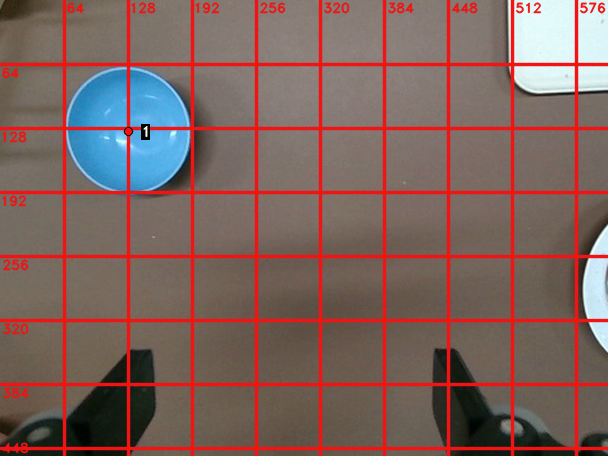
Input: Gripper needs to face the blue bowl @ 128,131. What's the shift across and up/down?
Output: Slide 21.5cm left and 8.6cm up.
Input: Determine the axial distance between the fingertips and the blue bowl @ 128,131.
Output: 38.4cm from the fingertips.
